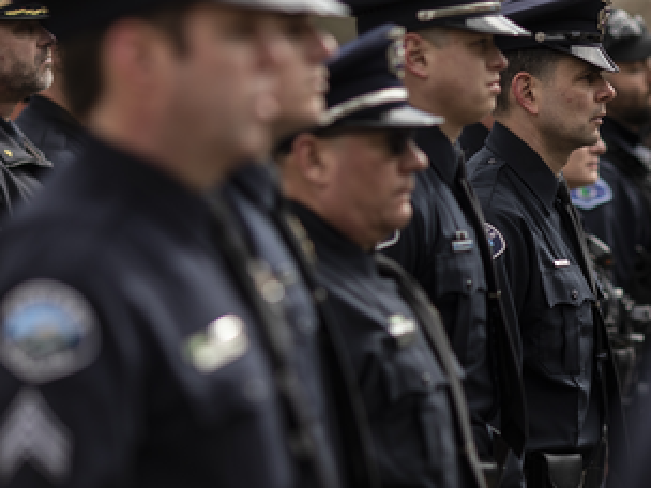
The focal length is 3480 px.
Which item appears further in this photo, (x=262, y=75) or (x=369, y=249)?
(x=369, y=249)

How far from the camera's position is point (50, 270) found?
4.67 m

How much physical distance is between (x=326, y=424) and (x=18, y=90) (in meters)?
5.78

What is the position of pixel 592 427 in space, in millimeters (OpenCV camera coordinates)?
(786, 540, 10241)

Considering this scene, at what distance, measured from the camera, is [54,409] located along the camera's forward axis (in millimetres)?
4550

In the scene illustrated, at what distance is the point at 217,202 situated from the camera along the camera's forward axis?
5.28 meters

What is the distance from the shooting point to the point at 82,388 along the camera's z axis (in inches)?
179

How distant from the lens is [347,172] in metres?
7.21

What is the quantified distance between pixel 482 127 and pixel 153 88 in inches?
313

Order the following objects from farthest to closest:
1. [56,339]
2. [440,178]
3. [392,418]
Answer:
1. [440,178]
2. [392,418]
3. [56,339]

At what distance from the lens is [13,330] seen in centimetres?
463

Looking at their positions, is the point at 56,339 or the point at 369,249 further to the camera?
the point at 369,249

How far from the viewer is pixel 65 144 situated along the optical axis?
1200cm

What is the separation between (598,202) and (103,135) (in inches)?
337

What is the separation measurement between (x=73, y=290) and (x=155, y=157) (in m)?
0.38

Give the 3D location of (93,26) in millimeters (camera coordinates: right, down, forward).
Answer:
(-334, -313, 5044)

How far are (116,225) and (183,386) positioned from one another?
0.28 meters

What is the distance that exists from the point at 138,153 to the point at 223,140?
12cm

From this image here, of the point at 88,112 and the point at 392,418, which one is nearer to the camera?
the point at 88,112

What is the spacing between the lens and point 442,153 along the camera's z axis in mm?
9008

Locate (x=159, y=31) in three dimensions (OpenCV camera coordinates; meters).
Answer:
(-0.23, -0.30, 4.95)

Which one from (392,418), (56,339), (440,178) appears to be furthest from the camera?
(440,178)

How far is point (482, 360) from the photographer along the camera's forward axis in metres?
8.79
